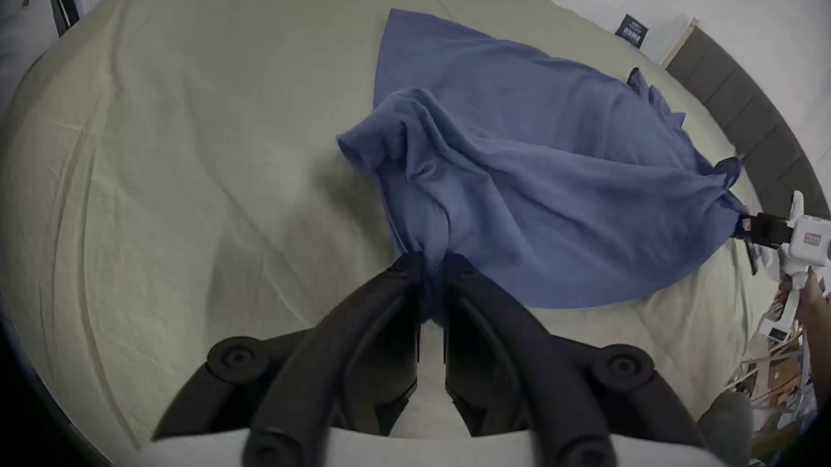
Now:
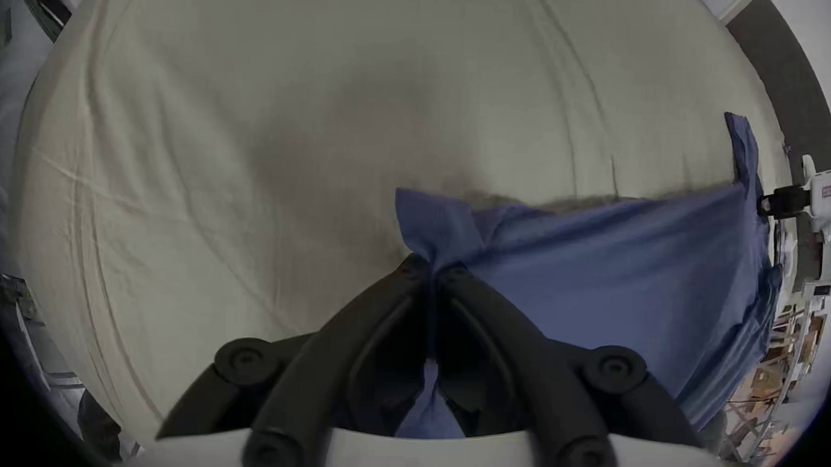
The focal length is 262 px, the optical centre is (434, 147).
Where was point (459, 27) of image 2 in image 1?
[415, 64]
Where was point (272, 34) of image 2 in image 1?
[284, 56]
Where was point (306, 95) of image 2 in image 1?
[308, 94]
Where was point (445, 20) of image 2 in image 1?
[405, 59]
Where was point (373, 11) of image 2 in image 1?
[356, 50]
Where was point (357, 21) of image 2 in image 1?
[344, 55]
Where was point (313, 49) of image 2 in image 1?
[314, 68]
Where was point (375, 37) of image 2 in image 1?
[357, 65]
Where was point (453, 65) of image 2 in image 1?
[410, 84]
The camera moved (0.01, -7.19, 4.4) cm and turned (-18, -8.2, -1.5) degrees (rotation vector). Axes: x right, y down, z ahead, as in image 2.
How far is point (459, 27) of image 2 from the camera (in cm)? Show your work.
In image 1: (415, 64)
Lens distortion: small
Without the rotation = (415, 64) rotated by (18, 8.2, 1.5) degrees = (457, -41)
Parallax in y = -41 - 27 = -68 px
Pixels from centre = -41 - 147 = -188 px
Depth = (focal length * move down - pixels from centre * move ahead) / parallax = (262 * (-7.19) - (-188) * 4.4) / (-68) = (-1883.78 - (-827.2)) / (-68) = -1056.58 / (-68) = 15.5 cm
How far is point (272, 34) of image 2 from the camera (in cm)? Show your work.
In image 1: (284, 56)
Lens distortion: too large to triangulate
Estimated depth ~ 13.6 cm
